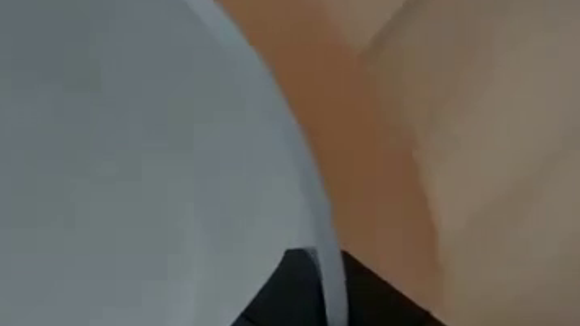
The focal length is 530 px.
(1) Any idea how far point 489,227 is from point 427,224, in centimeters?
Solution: 2.1 cm
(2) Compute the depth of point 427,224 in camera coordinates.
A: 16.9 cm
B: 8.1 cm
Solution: A: 16.9 cm
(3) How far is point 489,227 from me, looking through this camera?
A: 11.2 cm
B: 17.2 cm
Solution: B: 17.2 cm
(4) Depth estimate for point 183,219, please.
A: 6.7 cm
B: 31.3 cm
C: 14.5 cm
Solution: C: 14.5 cm
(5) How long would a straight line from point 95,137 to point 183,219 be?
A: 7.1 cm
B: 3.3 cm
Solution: B: 3.3 cm
